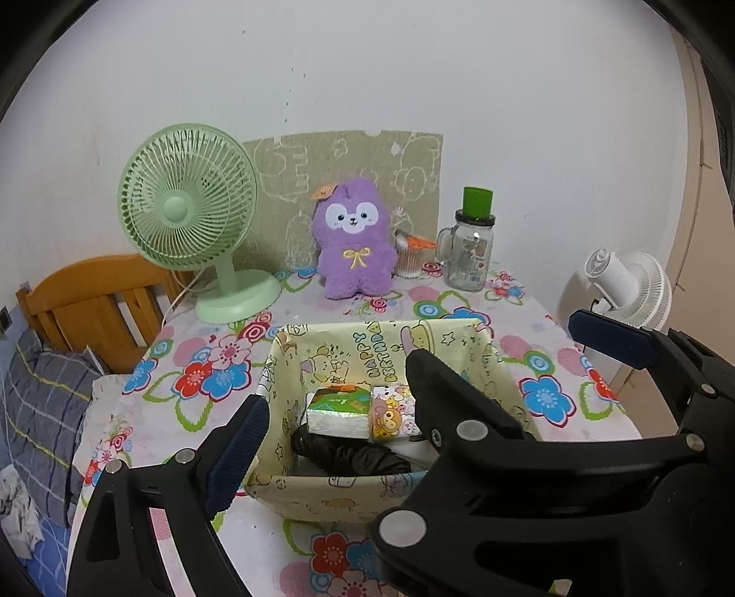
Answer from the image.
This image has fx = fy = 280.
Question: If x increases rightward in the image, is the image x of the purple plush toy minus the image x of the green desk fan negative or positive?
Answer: positive

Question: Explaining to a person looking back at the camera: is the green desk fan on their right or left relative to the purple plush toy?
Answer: right

